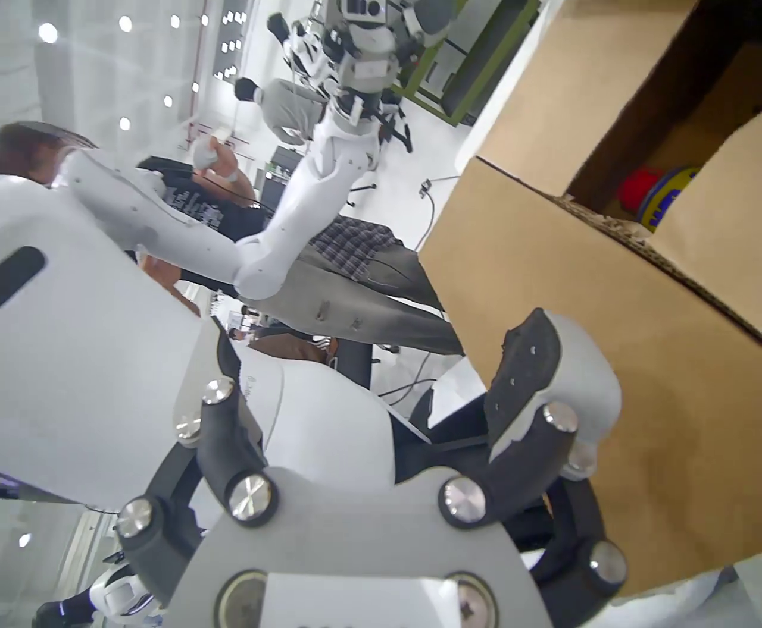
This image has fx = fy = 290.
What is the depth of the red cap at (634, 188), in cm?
23.0
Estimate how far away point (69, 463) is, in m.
0.212
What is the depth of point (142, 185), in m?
0.412
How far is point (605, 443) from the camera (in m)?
0.119
